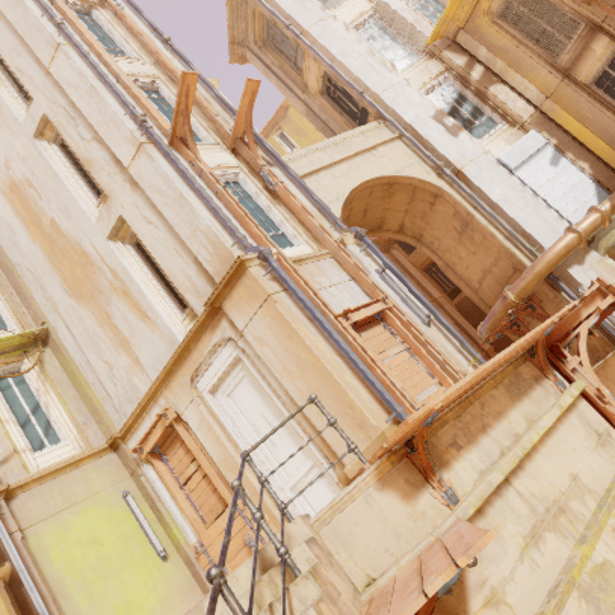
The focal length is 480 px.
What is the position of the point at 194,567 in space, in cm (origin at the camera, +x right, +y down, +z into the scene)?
(-230, 546, 1025)

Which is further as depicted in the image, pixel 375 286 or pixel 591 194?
pixel 591 194

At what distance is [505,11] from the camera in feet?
50.0

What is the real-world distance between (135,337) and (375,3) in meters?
14.3

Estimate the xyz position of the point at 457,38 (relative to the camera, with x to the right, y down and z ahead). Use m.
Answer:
(5.06, -8.90, 16.03)

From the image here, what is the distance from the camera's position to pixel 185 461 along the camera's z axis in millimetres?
10809

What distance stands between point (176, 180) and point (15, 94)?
7079mm

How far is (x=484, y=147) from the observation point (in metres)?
14.7

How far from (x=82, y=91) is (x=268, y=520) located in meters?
10.5

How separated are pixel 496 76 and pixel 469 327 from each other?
42.6ft

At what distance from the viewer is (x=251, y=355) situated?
9.47 m

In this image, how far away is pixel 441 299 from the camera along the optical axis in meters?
25.6

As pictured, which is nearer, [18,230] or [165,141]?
[165,141]

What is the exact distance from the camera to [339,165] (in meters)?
14.6

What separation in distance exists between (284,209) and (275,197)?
0.43 metres

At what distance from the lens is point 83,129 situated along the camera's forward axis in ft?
41.1

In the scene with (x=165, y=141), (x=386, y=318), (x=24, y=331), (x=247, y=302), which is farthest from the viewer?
(x=24, y=331)

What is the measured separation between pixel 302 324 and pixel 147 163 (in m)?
5.18

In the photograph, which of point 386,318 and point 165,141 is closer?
point 386,318

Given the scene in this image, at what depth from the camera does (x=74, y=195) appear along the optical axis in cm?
1282

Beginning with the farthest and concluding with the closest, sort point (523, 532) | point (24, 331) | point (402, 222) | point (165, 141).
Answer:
point (402, 222) > point (24, 331) > point (165, 141) > point (523, 532)

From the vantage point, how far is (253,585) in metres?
3.15

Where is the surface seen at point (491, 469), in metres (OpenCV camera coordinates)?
(2.25, 1.97, 5.50)
